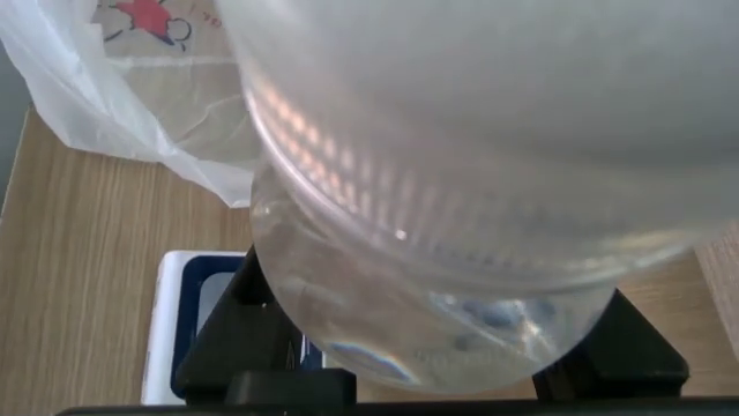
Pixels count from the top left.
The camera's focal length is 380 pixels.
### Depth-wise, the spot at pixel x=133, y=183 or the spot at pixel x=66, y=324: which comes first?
the spot at pixel x=66, y=324

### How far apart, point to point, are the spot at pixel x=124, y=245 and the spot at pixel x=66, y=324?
5.7 cm

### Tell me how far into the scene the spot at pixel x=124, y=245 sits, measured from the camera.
26.5 cm

